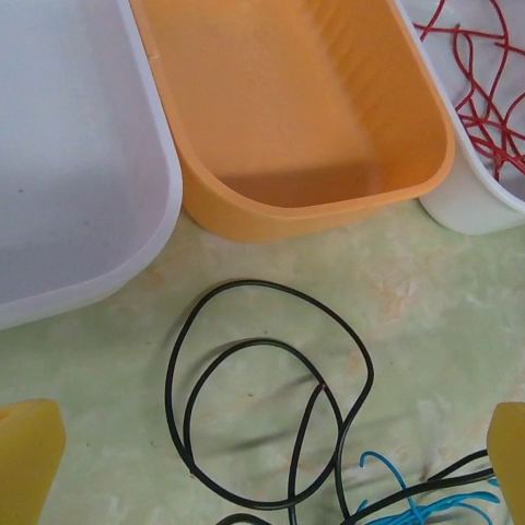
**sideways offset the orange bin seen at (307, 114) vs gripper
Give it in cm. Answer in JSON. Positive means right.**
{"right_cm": 2.0}

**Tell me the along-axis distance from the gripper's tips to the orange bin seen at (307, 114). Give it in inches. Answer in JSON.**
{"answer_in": 9.5}

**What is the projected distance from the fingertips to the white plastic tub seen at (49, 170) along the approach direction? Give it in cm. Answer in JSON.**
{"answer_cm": 14.9}

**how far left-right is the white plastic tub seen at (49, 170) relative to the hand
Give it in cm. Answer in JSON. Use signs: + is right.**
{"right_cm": -12.0}

